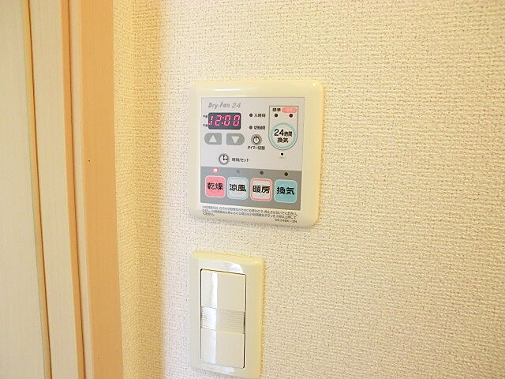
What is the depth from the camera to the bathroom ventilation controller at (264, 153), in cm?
29.3
